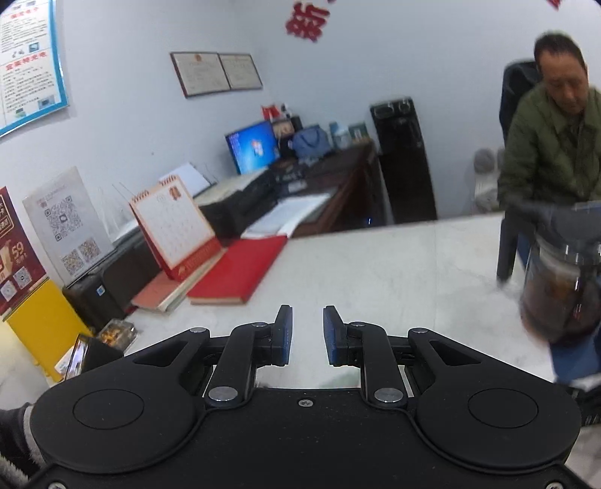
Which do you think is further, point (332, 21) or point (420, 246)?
point (332, 21)

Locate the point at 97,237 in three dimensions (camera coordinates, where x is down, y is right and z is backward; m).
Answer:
(-0.035, -0.641, -0.693)

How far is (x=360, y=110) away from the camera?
5.974 feet

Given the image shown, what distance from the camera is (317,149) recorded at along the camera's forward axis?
1776 mm

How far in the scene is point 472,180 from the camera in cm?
173.5

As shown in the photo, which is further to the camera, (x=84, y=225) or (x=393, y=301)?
(x=84, y=225)

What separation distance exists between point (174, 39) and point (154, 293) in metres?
1.480

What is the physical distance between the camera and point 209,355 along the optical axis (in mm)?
85

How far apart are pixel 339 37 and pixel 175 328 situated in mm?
2029

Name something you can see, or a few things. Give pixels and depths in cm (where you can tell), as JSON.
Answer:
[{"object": "seated man", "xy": [552, 138]}, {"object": "table", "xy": [394, 271], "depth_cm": 47.0}]

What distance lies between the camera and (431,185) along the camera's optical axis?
5.356ft

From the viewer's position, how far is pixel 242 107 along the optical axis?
171.3cm

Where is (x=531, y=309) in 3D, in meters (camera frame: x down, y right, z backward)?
(0.072, 0.267, -0.247)

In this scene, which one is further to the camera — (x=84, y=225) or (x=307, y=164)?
(x=307, y=164)

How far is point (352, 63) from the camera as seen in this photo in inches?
64.98

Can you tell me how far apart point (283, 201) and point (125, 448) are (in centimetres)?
114.3

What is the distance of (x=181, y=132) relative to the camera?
1261 mm

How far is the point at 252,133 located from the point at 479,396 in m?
1.786
